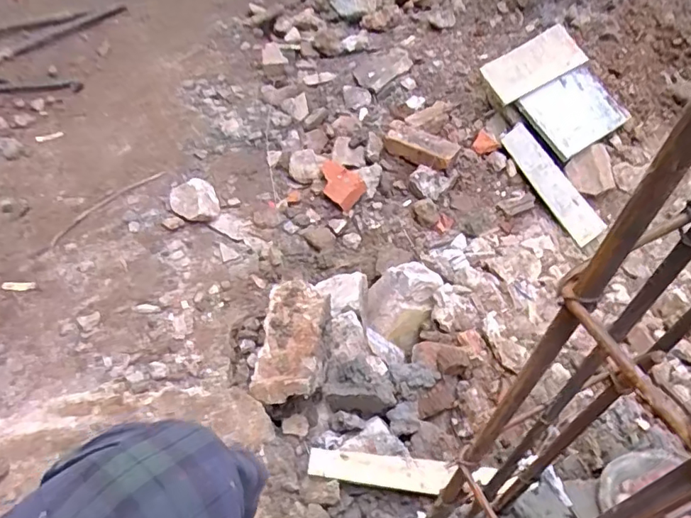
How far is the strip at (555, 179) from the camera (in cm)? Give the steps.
Edge pixels: (507, 132), (595, 239)
Physical size ≈ 31.3 cm
Apparent size = √((595 − 507)² + (239 − 132)²) = 139 px
Focal length ≈ 530 px
Distance = focal length × physical size ÷ apparent size = 530 × 31.3 ÷ 139 = 119.3 cm
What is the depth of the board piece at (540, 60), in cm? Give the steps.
Edge pixels: (491, 88), (575, 41)
Physical size ≈ 22.6 cm
Apparent size = √((575 − 491)² + (88 − 41)²) = 96 px
Distance = focal length × physical size ÷ apparent size = 530 × 22.6 ÷ 96 = 124.8 cm
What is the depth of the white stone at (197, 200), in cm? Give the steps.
Edge pixels: (168, 200), (219, 200)
Physical size ≈ 10.7 cm
Apparent size = 219 − 168 = 51 px
Distance = focal length × physical size ÷ apparent size = 530 × 10.7 ÷ 51 = 111.2 cm
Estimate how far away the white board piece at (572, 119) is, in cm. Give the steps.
Edge pixels: (550, 82), (598, 141)
Physical size ≈ 18.0 cm
Apparent size = √((598 − 550)² + (141 − 82)²) = 76 px
Distance = focal length × physical size ÷ apparent size = 530 × 18.0 ÷ 76 = 125.5 cm
